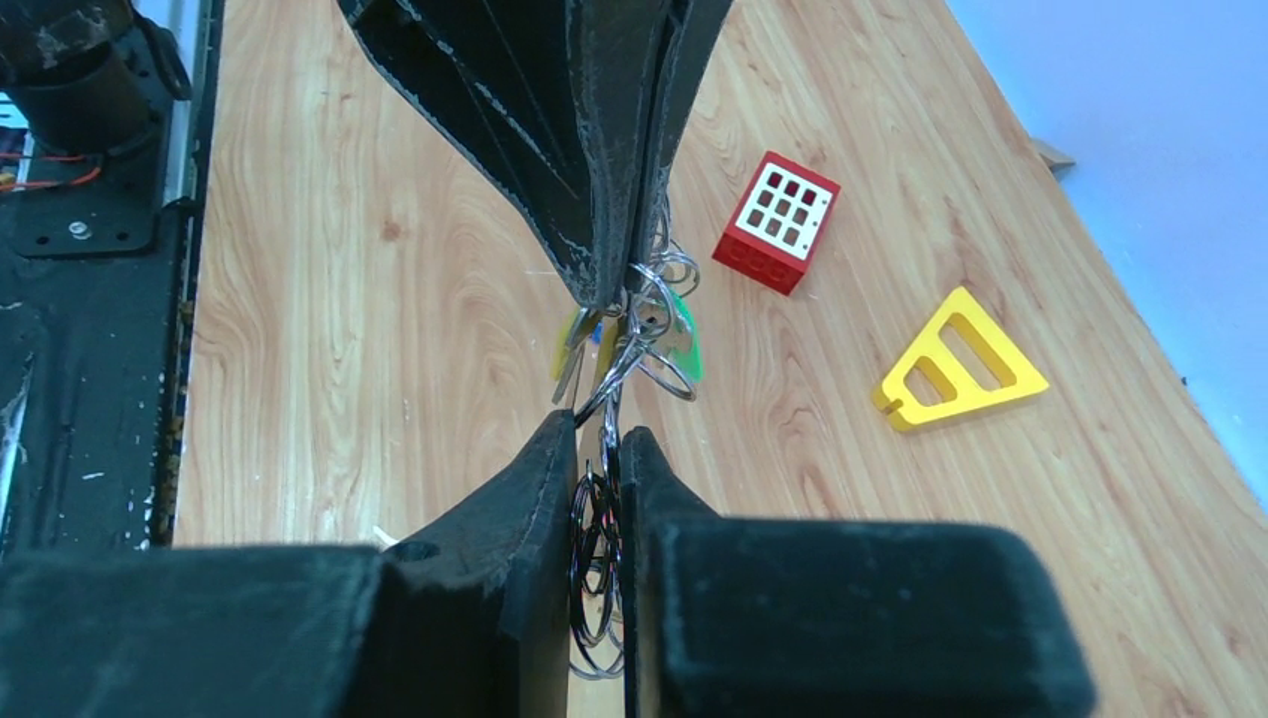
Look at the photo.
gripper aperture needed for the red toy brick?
6.3 cm

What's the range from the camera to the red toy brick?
45.7 cm

